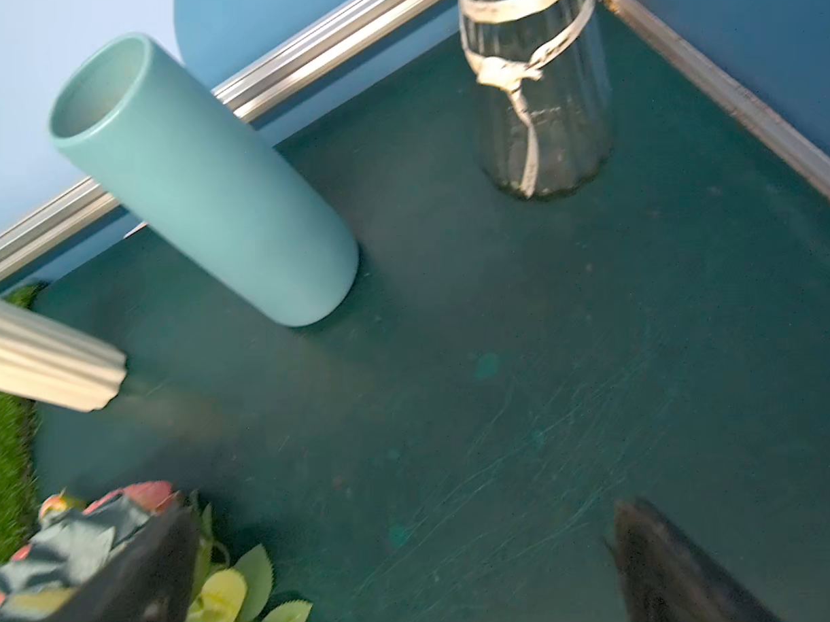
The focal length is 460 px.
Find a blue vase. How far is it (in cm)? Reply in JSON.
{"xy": [140, 125], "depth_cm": 23.1}
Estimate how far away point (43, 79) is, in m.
0.407
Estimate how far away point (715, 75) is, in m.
0.351
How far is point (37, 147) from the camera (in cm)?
44.7
